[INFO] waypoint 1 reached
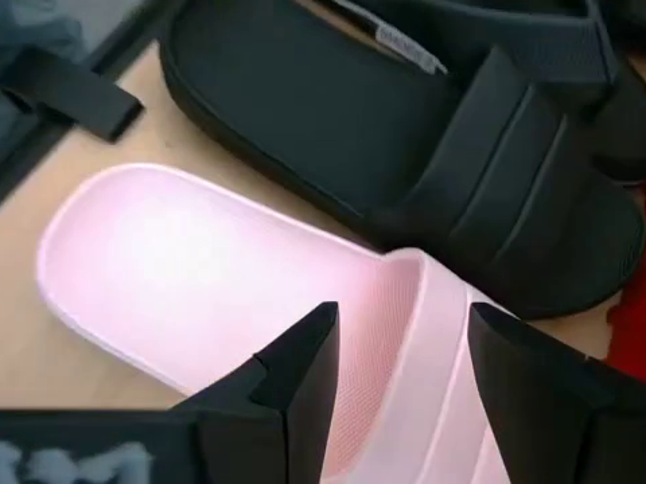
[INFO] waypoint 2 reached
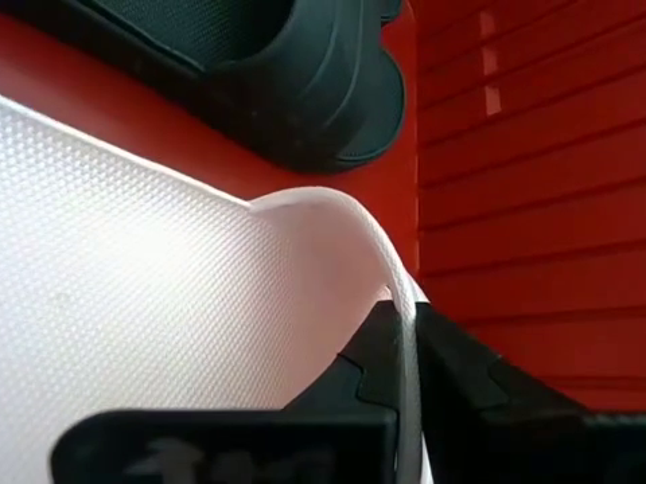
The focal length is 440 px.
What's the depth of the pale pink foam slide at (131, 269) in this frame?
Approx. 15.0 cm
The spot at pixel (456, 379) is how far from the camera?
Approx. 6.5 cm
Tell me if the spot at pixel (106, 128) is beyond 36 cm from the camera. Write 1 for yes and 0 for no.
0
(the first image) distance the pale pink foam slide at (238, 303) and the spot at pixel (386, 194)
Approx. 8.3 cm
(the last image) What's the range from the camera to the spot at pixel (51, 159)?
Approx. 14.3 cm
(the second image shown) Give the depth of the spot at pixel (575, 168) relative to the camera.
Approx. 22.2 cm
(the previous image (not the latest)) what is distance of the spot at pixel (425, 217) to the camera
Approx. 17.6 cm
